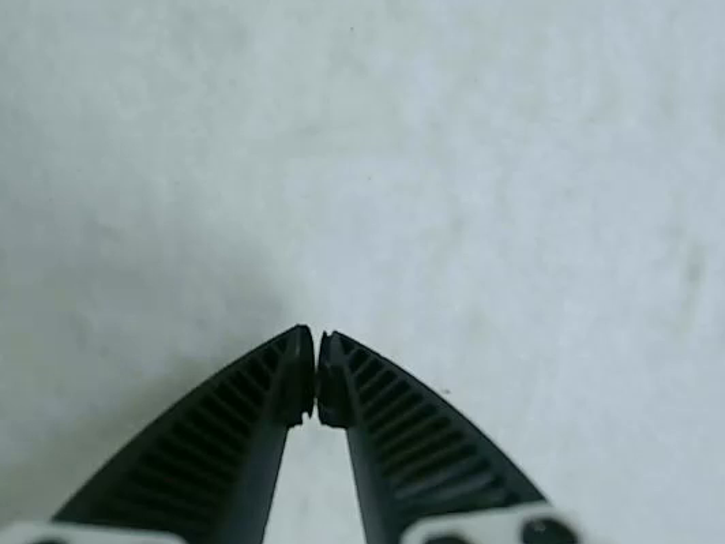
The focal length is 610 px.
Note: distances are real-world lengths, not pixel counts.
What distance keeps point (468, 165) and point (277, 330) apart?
0.216 feet

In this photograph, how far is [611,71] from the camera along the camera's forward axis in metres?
0.171

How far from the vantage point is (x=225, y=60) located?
0.145m

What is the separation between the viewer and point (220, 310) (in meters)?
0.148

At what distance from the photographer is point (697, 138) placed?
0.180 metres

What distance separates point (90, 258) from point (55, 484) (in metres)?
0.053

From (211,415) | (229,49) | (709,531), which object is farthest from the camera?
(709,531)

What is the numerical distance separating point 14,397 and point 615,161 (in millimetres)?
164

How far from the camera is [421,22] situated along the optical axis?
156mm

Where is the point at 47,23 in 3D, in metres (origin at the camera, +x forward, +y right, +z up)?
(0.134, -0.070, 0.055)

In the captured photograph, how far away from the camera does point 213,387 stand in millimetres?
110

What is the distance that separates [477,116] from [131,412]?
114 mm

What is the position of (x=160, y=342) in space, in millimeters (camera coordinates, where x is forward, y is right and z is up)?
(145, -48, -17)

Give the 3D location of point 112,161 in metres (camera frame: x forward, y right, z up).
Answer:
(0.140, -0.057, 0.025)

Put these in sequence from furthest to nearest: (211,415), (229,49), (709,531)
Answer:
(709,531)
(229,49)
(211,415)

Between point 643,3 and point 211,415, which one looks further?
point 643,3

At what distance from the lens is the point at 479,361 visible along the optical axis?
168mm

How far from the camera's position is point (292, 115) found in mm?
150

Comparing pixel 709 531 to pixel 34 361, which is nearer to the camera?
pixel 34 361

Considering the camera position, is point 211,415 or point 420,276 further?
point 420,276

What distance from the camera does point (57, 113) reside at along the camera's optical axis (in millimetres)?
136

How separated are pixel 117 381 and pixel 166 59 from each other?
0.248 ft
